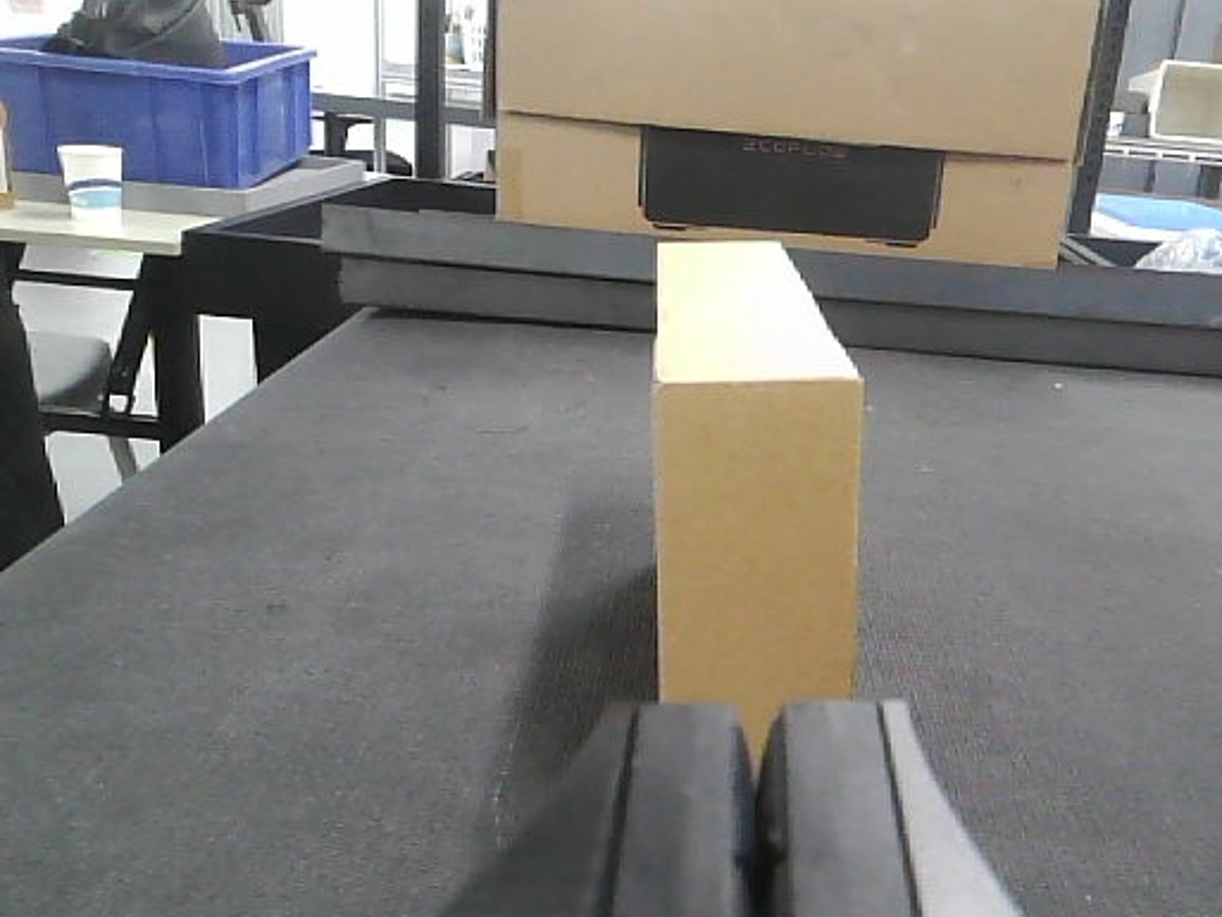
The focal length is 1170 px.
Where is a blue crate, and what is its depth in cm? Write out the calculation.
Position in the image: (158, 113)
Opposite edges: (153, 182), (156, 66)
Size in pixels = sqrt((156 - 153)**2 + (182 - 66)**2) = 116 px
Actual size ~ 14.8 cm
Distance from the camera = focal length * actual size / size in pixels = 1170 * 14.8 / 116 = 149.3 cm
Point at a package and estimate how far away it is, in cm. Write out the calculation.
Position in the image: (756, 475)
Opposite edges: (656, 497), (858, 497)
Size in pixels = 858 - 656 = 202 px
Actual size ~ 5.5 cm
Distance from the camera = focal length * actual size / size in pixels = 1170 * 5.5 / 202 = 31.9 cm
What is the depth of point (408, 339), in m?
0.911
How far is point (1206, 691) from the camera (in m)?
0.484
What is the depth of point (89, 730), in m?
0.399
